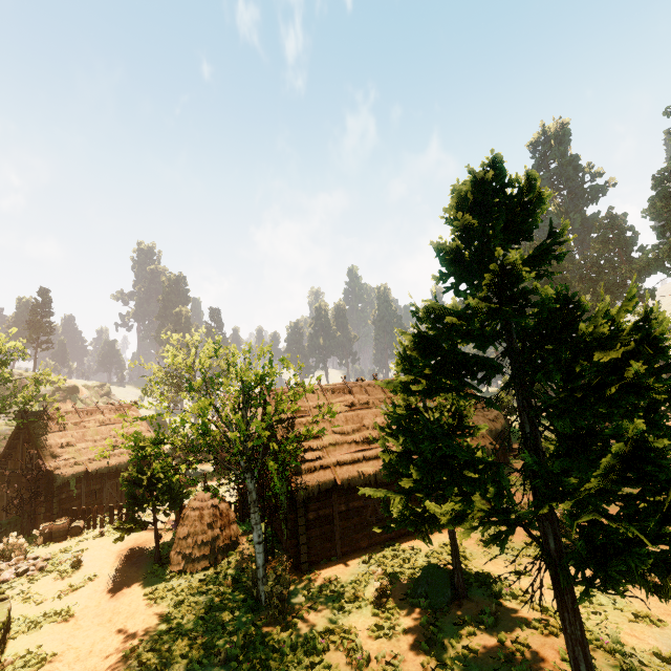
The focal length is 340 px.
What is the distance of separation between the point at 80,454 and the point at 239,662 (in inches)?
847

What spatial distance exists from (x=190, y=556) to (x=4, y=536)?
1246cm

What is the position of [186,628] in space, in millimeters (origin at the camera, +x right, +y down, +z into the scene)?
(-5243, 10283, 11773)

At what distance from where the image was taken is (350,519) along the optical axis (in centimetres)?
1587

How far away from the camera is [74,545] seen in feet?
63.1

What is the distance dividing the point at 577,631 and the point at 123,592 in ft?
56.5

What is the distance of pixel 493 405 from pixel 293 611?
11147mm

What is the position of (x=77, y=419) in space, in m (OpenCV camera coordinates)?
(-20.64, 6.74, 26.80)

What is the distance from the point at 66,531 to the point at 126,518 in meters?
3.11

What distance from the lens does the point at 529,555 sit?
47.6ft

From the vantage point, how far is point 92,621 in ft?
43.2

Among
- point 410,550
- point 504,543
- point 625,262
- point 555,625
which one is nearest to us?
point 504,543

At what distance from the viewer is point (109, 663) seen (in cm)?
1082

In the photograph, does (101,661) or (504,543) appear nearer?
(504,543)

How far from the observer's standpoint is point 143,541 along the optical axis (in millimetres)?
19266

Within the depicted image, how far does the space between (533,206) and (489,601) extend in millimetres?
12032

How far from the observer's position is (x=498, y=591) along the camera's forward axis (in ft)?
36.6

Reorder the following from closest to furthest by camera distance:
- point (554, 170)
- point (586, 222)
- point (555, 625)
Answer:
point (555, 625)
point (586, 222)
point (554, 170)

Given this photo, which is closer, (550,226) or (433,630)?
(550,226)

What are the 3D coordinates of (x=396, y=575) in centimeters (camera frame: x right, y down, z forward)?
(240, 938, 1313)

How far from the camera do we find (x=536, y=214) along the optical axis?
270 inches

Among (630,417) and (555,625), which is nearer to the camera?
(630,417)

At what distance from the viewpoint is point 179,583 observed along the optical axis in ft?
48.9
